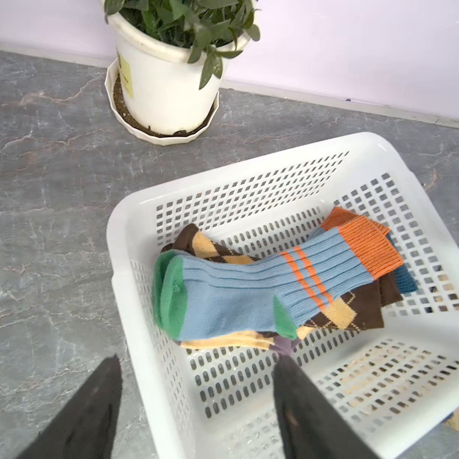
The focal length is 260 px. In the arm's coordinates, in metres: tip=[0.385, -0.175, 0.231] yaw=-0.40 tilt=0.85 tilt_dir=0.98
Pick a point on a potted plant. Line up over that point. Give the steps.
Potted plant: pixel (179, 39)
Where the gripper would land: (159, 348)
Error right in the picture ≈ 0.004 m
Error up in the picture ≈ 0.253 m
Picture right, in the arm's axes = (cos(yaw), sin(yaw)) = (cos(-0.40), sin(-0.40)) = (0.921, -0.389)
Picture up, in the arm's axes = (-sin(yaw), cos(yaw)) = (0.389, 0.921)
Move = error right · picture right + error up · picture up = 0.004 · (0.921, -0.389) + 0.253 · (0.389, 0.921) = (0.102, 0.231) m
Target = tip + move = (0.385, -0.175) + (0.102, 0.231) = (0.487, 0.056) m
Length of the move = √(0.102² + 0.231²) = 0.253 m
Lined up before moving (within 0.02 m)? 0.253 ≥ 0.02, so no
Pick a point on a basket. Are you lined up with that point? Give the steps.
Basket: pixel (396, 375)
Where the gripper would land: (159, 348)
Error right in the picture ≈ 0.253 m
Error up in the picture ≈ -0.030 m
Picture right, in the arm's axes = (cos(yaw), sin(yaw)) = (cos(-0.40), sin(-0.40)) = (0.921, -0.389)
Picture up, in the arm's axes = (-sin(yaw), cos(yaw)) = (0.389, 0.921)
Move = error right · picture right + error up · picture up = 0.253 · (0.921, -0.389) + (-0.030) · (0.389, 0.921) = (0.221, -0.126) m
Target = tip + move = (0.385, -0.175) + (0.221, -0.126) = (0.606, -0.301) m
Length of the move = √(0.221² + (-0.126)²) = 0.254 m
Lined up (within 0.02 m)? 0.254 ≥ 0.02, so no
